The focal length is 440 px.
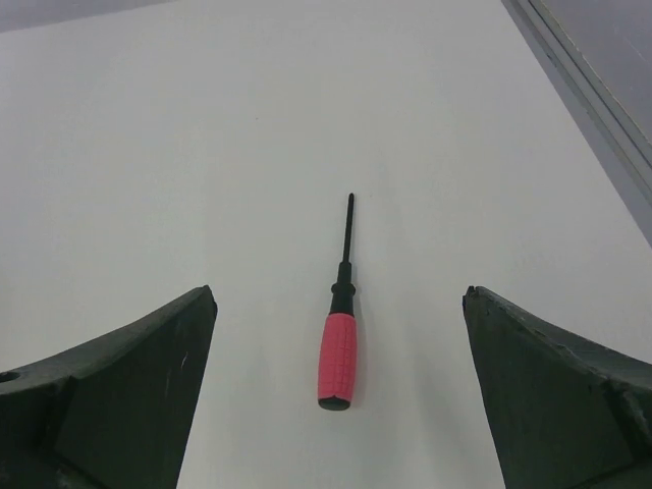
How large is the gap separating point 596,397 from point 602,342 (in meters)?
0.23

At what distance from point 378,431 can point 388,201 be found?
0.17 meters

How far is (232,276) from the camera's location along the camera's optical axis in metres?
0.32

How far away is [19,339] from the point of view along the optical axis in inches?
12.49

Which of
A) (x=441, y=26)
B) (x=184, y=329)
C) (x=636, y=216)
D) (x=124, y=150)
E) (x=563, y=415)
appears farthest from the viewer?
(x=441, y=26)

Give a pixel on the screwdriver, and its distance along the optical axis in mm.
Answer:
[338, 351], 259 mm

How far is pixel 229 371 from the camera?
284 millimetres

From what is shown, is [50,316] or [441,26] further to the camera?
[441,26]

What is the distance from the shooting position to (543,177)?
333mm

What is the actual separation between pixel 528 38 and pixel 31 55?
54.8 cm

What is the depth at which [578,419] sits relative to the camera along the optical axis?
7.6 cm

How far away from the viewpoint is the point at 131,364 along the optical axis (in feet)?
0.30

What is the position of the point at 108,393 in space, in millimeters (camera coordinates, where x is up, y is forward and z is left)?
(-28, 84, 41)

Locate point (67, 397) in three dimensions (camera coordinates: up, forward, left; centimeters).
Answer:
(-2.5, 7.1, 4.1)

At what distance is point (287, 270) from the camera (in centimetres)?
31.8

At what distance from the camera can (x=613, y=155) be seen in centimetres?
35.4

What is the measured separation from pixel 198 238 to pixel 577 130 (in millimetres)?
321

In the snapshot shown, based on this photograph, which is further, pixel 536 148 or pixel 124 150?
pixel 124 150
